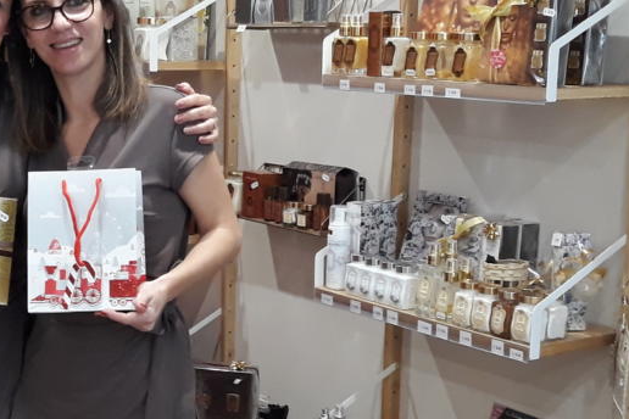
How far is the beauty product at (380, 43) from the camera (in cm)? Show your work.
Edge pixels: (383, 10), (375, 76)
Physical size ≈ 13.1 cm
Apparent size = sqrt((383 - 375)^2 + (76 - 10)^2) = 66 px
Focal length ≈ 1140 px
Depth = focal length * physical size / apparent size = 1140 * 13.1 / 66 = 226.3 cm
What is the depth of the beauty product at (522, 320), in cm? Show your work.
Edge pixels: (525, 296), (519, 341)
Physical size ≈ 7.9 cm
Apparent size = sqrt((525 - 519)^2 + (341 - 296)^2) = 45 px
Depth = focal length * physical size / apparent size = 1140 * 7.9 / 45 = 200.1 cm
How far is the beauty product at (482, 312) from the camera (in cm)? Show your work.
Edge pixels: (485, 293), (479, 332)
Physical size ≈ 8.0 cm
Apparent size = sqrt((485 - 479)^2 + (332 - 293)^2) = 39 px
Depth = focal length * physical size / apparent size = 1140 * 8.0 / 39 = 233.8 cm
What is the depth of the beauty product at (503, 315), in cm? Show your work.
Edge pixels: (505, 292), (498, 337)
Physical size ≈ 8.3 cm
Apparent size = sqrt((505 - 498)^2 + (337 - 292)^2) = 46 px
Depth = focal length * physical size / apparent size = 1140 * 8.3 / 46 = 205.7 cm
